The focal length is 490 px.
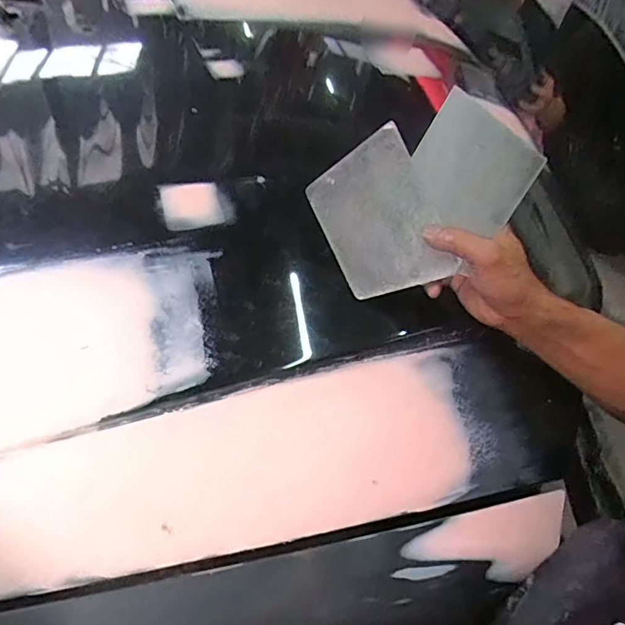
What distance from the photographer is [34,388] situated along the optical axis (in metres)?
0.371

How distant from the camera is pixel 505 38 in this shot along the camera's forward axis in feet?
4.127

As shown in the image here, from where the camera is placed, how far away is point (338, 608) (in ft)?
1.097

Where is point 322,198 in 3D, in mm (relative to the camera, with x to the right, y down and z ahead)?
(9, -103, 447)

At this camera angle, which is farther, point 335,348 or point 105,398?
point 335,348

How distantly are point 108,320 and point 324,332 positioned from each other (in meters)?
0.178

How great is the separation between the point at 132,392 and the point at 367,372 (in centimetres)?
18.8

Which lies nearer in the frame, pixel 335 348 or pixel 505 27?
pixel 335 348

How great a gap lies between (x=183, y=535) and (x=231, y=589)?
0.047 metres

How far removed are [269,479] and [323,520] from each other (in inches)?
1.90

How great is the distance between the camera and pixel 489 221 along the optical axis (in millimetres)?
409

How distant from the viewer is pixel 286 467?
362mm

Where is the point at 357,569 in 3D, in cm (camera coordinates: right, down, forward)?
(3.2, 18.1, 34.0)

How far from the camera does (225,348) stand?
1.316 feet

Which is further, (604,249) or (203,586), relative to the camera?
(604,249)

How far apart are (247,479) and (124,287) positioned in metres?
0.195

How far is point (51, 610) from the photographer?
302mm

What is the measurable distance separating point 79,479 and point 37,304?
153mm

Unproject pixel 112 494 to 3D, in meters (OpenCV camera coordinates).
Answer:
(-0.137, 0.125, 0.335)

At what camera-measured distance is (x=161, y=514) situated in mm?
333

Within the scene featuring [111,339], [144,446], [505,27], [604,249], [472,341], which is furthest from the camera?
[604,249]

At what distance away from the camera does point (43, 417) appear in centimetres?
35.9

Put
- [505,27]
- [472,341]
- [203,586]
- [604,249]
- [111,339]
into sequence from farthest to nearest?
[604,249] → [505,27] → [472,341] → [111,339] → [203,586]
